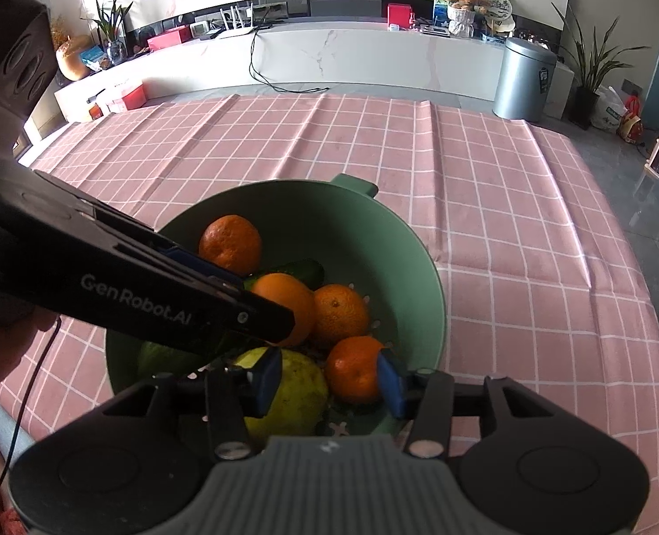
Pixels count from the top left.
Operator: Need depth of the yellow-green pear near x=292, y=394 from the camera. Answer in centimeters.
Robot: Approximately 15.7 centimeters.
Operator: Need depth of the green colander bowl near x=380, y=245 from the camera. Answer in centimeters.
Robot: Approximately 21.6 centimeters.
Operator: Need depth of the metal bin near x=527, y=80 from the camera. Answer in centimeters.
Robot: Approximately 104.8 centimeters.
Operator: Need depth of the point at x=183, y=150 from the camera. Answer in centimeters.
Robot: Approximately 41.6 centimeters.
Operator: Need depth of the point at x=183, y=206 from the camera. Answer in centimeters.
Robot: Approximately 34.0 centimeters.
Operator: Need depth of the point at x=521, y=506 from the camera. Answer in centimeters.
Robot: Approximately 3.6 centimeters.
